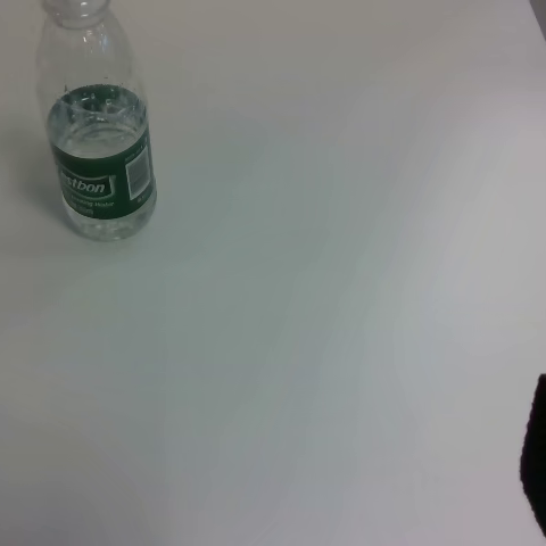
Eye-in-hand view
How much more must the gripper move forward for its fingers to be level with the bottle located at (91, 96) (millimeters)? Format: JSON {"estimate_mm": 269}
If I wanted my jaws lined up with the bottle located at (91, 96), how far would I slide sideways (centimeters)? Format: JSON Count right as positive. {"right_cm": -7.2}
